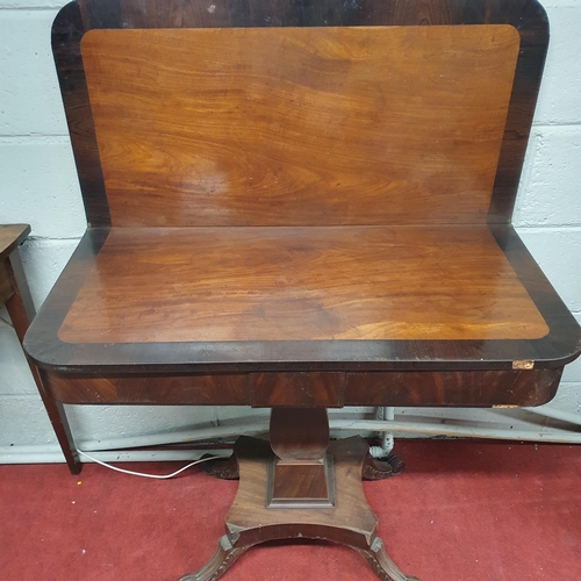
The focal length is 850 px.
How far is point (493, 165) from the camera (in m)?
1.84
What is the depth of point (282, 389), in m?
1.56
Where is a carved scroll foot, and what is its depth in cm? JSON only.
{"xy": [381, 467], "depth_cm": 224.2}
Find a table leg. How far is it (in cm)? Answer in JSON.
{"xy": [20, 324], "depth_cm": 199.0}
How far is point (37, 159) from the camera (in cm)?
187.4
